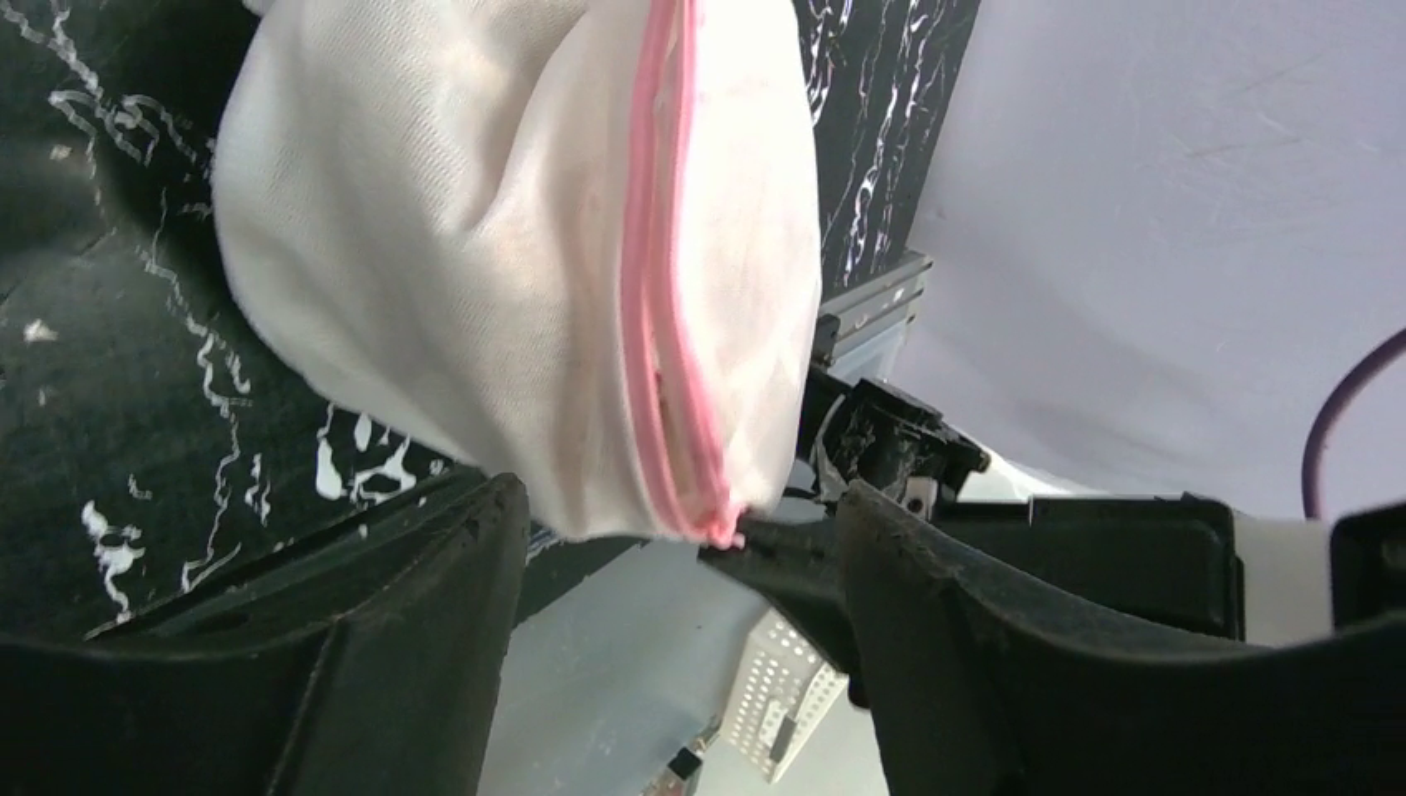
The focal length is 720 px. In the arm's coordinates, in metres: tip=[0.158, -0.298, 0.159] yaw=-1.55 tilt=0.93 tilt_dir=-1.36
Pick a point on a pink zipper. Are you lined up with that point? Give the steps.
Pink zipper: at (685, 476)
Spot straight below the gripper: (622, 457)
Error right in the image: about 0.007 m
Error up in the image: about -0.004 m
Image right, in the arm's axes = (cos(yaw), sin(yaw)) = (cos(-1.55), sin(-1.55)) = (0.021, -1.000)
Image up, in the arm's axes = (-sin(yaw), cos(yaw)) = (1.000, 0.021)
Move = error right * image right + error up * image up = 0.007 * (0.021, -1.000) + (-0.004) * (1.000, 0.021) = (-0.004, -0.007) m
New position = tip + move = (0.158, -0.298) + (-0.004, -0.007) = (0.154, -0.305) m
Distance to move = sqrt((-0.004)^2 + (-0.007)^2) = 0.008 m
Lined up (within 0.02 m)? 0.008 < 0.02, so yes
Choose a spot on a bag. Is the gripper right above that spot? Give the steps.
Bag: at (519, 216)
Spot straight below the gripper: (622, 457)
Error right in the image: about 0.003 m
Error up in the image: about 0.048 m
Image right, in the arm's axes = (cos(yaw), sin(yaw)) = (cos(-1.55), sin(-1.55)) = (0.021, -1.000)
Image up, in the arm's axes = (-sin(yaw), cos(yaw)) = (1.000, 0.021)
Move = error right * image right + error up * image up = 0.003 * (0.021, -1.000) + 0.048 * (1.000, 0.021) = (0.048, -0.002) m
New position = tip + move = (0.158, -0.298) + (0.048, -0.002) = (0.206, -0.300) m
Distance to move = sqrt(0.048^2 + (-0.002)^2) = 0.048 m
Lined up (within 0.02 m)? 0.048 >= 0.02, so no
